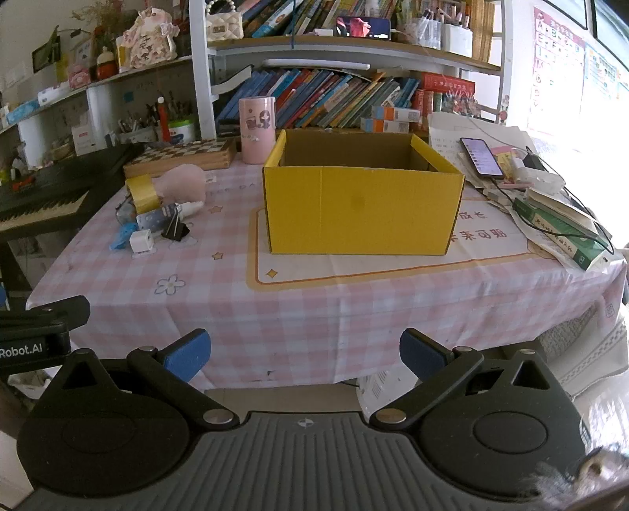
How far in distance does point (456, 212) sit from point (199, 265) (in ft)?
1.095

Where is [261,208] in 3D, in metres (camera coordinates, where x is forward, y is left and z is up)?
(0.487, 0.071, 0.088)

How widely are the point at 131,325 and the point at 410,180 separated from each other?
38.3 cm

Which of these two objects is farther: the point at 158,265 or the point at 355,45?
the point at 355,45

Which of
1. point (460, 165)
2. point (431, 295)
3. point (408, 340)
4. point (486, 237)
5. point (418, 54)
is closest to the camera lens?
point (408, 340)

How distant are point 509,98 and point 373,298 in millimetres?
918

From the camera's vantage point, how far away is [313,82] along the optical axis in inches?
29.73

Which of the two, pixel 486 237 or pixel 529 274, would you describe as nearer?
pixel 529 274

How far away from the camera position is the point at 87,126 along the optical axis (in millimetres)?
736

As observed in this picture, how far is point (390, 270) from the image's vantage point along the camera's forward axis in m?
0.352

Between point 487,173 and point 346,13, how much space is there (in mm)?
602

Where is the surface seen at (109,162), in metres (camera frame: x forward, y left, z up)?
(0.662, 0.547, 0.277)

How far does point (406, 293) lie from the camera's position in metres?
0.329

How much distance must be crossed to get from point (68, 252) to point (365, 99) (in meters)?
0.866

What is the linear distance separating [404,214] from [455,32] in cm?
73.6

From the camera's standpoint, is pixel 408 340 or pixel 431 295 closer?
pixel 408 340

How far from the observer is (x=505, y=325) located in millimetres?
397

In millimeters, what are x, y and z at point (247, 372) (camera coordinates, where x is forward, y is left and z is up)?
(394, 79, -159)

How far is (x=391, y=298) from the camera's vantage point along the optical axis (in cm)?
32.9

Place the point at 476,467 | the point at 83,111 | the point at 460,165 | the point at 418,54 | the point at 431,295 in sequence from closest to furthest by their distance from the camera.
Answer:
1. the point at 476,467
2. the point at 431,295
3. the point at 460,165
4. the point at 418,54
5. the point at 83,111

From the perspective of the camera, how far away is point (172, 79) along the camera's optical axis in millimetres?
847

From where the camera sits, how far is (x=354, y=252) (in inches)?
14.70

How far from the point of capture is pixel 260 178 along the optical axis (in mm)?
603
